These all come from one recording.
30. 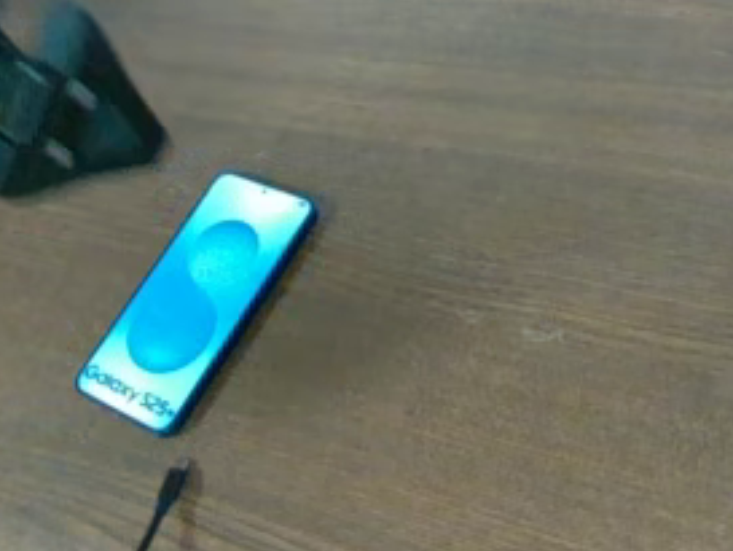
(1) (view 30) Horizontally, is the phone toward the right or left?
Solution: left
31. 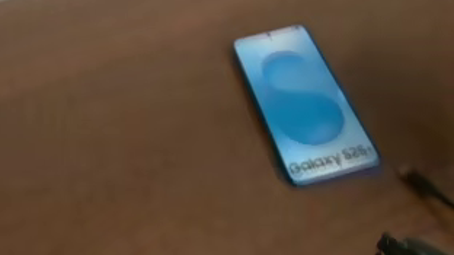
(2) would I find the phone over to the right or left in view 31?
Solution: right
